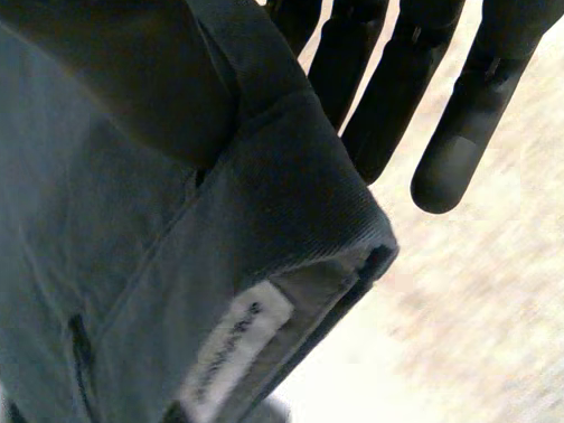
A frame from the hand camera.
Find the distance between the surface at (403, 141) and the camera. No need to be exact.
665 mm
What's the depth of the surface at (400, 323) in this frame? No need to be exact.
695 mm
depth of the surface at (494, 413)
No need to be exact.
667 mm
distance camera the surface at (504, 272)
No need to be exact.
643 mm
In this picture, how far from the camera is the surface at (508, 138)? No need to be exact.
622 mm
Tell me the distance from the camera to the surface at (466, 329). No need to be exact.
667 mm
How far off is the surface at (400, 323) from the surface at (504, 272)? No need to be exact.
176 mm
